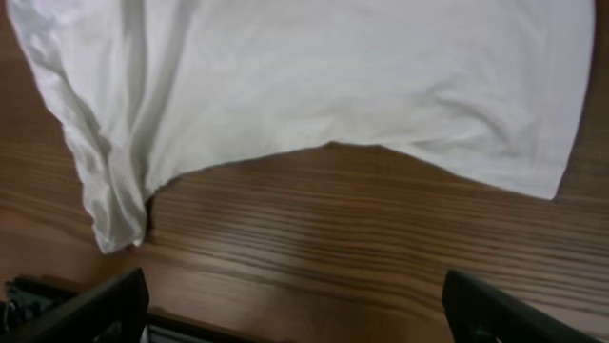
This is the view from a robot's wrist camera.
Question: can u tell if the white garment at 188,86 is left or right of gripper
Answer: left

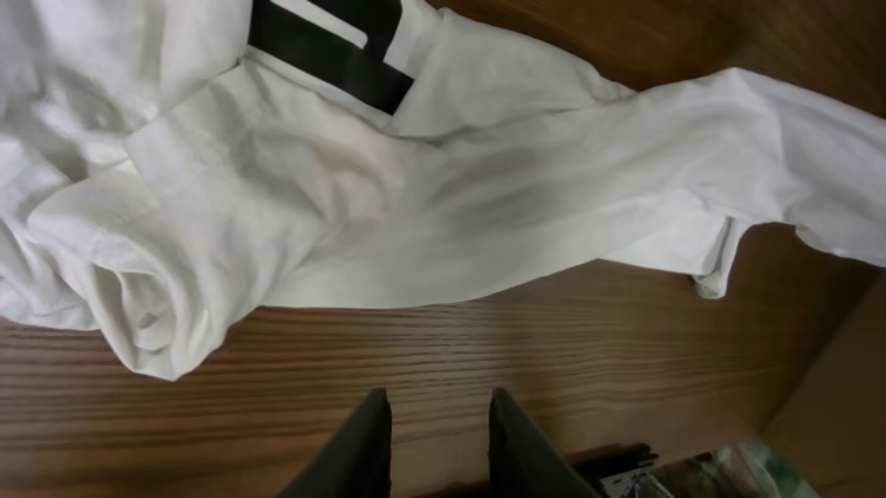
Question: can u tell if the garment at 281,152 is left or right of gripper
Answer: left

